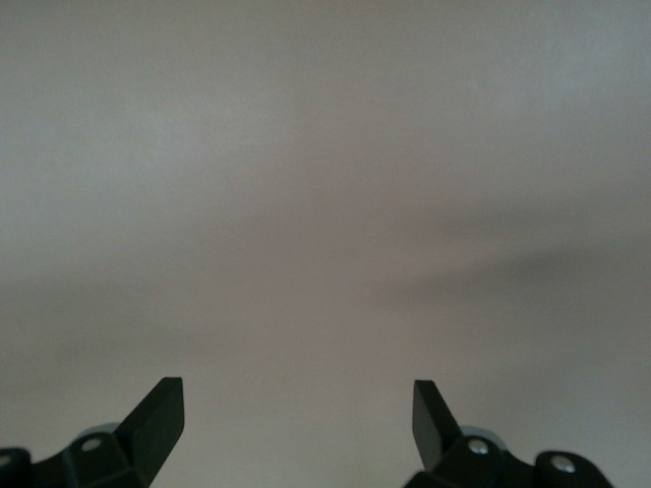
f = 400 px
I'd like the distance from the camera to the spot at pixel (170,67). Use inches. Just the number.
18.1
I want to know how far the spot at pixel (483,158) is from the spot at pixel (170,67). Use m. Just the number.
0.388
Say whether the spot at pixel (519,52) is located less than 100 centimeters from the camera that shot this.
yes
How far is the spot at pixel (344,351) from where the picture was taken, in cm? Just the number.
52.9
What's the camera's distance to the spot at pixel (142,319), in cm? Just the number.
53.0
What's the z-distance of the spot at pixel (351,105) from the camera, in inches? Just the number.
18.3
